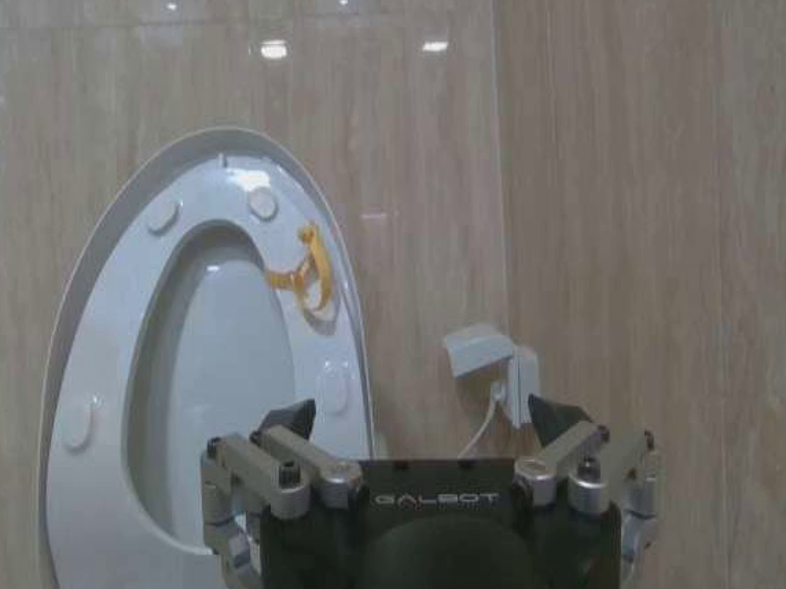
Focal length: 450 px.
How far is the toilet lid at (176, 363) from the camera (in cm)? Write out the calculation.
True size: about 36.4 cm
Endpoints: (48, 363), (364, 363)
Size in pixels = 364 - 48 = 316 px
Depth = focal length * true size / size in pixels = 450 * 36.4 / 316 = 51.8 cm
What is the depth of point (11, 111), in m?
0.795
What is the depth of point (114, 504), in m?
0.497
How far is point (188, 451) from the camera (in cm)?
56.2
